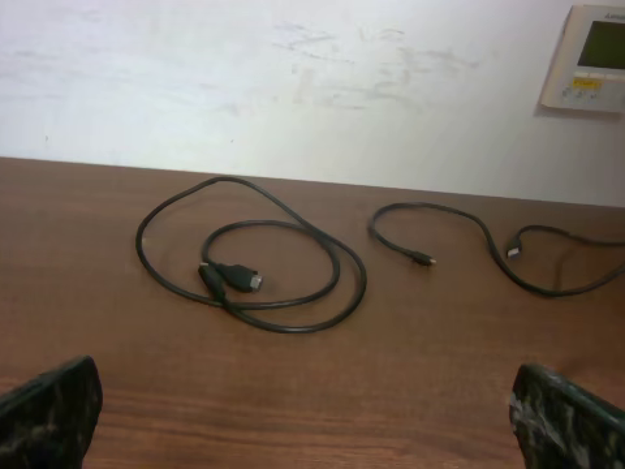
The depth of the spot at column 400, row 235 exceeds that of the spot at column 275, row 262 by 3 inches.
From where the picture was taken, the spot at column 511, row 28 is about 21 inches away.
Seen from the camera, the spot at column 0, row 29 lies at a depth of 21 inches.
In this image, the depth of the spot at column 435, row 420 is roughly 12 inches.
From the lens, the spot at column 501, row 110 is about 23 inches away.
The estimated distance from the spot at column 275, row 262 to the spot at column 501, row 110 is 15 inches.
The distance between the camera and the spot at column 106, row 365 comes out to 12 inches.
